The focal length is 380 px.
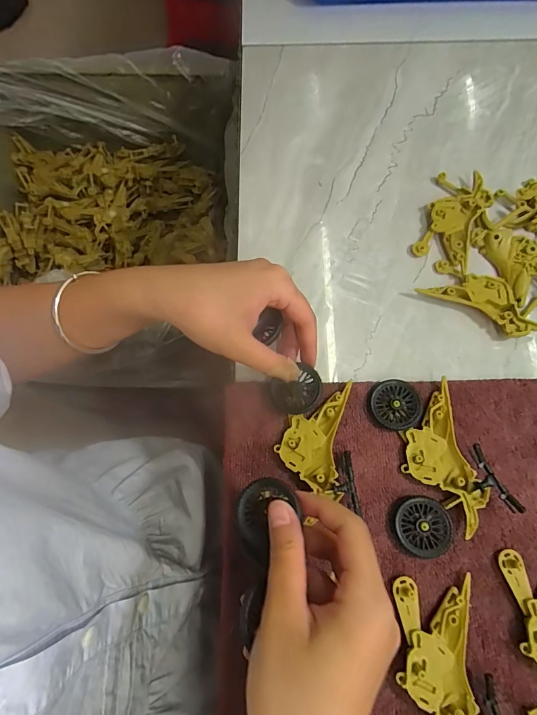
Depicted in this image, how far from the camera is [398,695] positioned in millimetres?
231

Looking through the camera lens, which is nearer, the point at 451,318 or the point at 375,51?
the point at 451,318

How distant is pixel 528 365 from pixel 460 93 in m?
0.30

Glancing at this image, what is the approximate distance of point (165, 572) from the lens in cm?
32.8

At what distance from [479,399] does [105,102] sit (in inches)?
26.75

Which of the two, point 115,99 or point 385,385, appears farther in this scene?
point 115,99

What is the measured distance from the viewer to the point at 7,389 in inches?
10.13

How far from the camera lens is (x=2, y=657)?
0.547 feet

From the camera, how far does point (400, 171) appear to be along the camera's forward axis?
363mm

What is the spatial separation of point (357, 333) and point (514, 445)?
14.0 cm

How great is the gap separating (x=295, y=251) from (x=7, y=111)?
1.815 ft

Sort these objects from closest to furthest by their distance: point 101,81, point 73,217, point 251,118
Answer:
point 251,118
point 101,81
point 73,217

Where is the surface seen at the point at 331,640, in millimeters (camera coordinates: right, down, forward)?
(26, 120, 160)

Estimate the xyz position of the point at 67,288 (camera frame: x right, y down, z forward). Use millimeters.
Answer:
(-135, -47, 256)

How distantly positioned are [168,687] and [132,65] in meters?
0.74

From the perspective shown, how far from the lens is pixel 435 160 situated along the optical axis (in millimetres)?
368

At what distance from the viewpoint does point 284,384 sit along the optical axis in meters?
0.28

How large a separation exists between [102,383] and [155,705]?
15.76 inches

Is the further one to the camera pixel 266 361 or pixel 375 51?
pixel 375 51

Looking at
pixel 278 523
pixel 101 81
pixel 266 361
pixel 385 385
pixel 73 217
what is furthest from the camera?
pixel 73 217

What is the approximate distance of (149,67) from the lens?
550 mm

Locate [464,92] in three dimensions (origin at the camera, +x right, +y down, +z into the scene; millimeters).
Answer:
(203, -275, 393)

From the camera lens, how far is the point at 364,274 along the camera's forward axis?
330 millimetres
